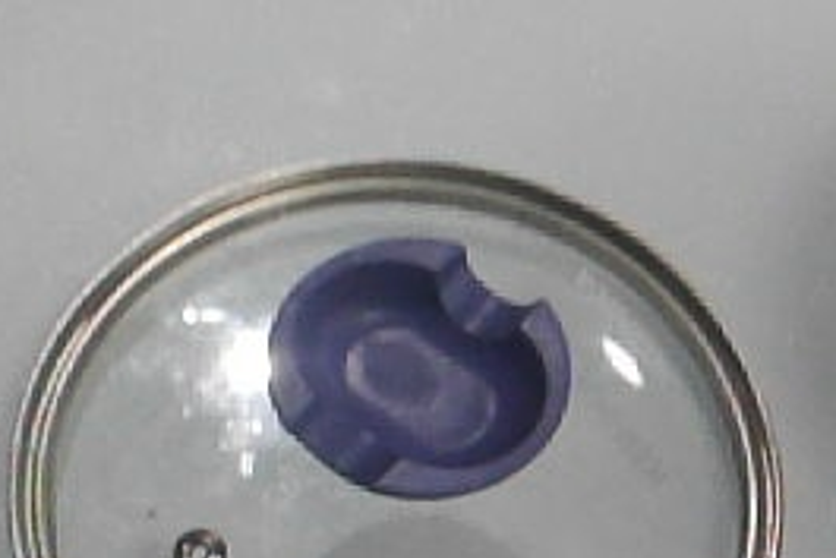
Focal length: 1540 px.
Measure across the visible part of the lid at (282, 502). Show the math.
Physical span: about 17.2 cm
Edge pixels: (14, 502), (777, 502)
Span in the image = 777 - 14 = 763 px
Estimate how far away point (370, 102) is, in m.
0.417
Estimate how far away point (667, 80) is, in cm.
43.5
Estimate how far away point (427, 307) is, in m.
0.323
